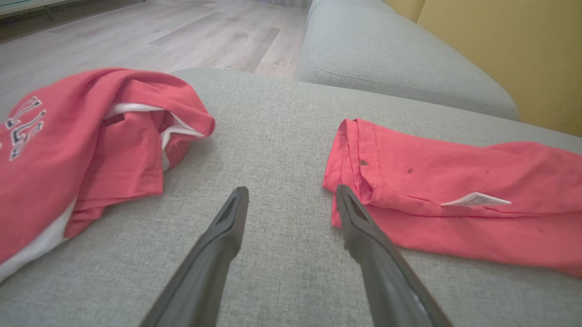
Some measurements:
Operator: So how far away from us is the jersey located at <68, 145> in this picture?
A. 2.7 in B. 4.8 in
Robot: B
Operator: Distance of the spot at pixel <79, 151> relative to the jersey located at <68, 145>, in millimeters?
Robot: 7 mm.
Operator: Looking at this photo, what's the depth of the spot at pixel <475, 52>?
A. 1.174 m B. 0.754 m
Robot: B
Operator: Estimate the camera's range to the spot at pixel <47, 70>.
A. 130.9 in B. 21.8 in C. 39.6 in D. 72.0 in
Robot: C
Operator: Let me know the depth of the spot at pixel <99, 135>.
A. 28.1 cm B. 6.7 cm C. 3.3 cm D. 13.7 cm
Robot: D
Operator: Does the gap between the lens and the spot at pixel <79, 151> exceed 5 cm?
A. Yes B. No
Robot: A
